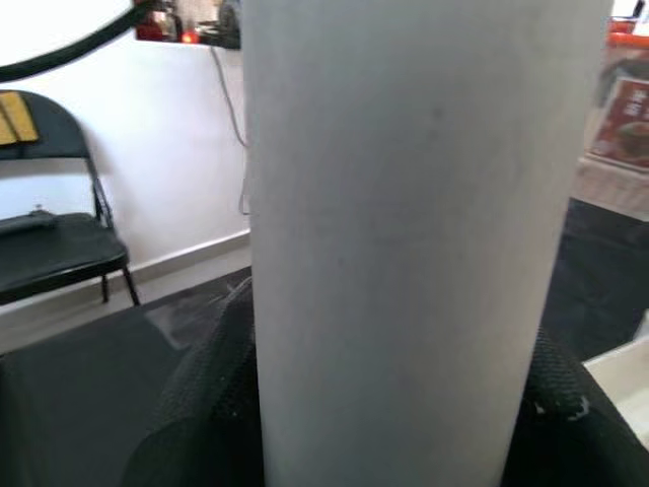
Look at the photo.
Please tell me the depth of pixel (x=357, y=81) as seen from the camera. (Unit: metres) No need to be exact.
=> 0.04 metres
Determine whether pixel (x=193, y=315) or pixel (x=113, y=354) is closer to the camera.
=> Pixel (x=113, y=354)
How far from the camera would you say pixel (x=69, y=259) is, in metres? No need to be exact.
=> 1.05 metres
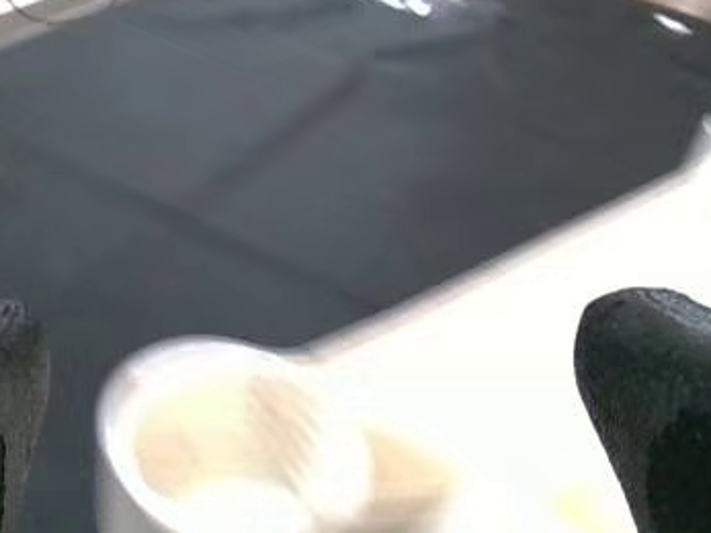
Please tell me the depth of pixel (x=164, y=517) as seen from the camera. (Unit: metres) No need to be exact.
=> 0.16 metres
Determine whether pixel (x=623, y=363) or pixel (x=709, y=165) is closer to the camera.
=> Pixel (x=623, y=363)
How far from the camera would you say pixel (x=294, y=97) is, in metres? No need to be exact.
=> 0.40 metres
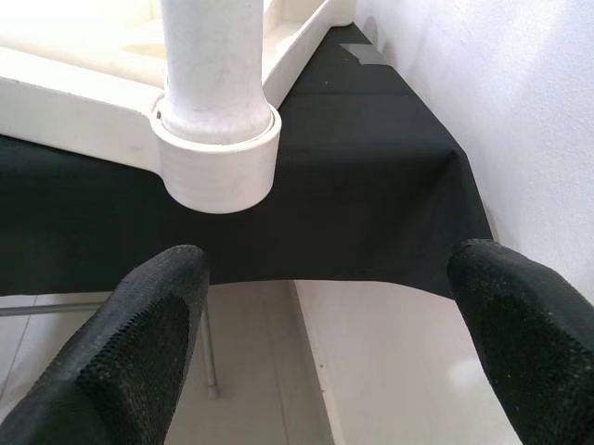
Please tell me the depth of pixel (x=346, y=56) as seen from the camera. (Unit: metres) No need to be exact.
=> 0.43 metres
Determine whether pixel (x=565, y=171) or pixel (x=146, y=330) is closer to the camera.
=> Pixel (x=146, y=330)
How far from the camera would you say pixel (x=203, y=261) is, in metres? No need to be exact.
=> 0.09 metres
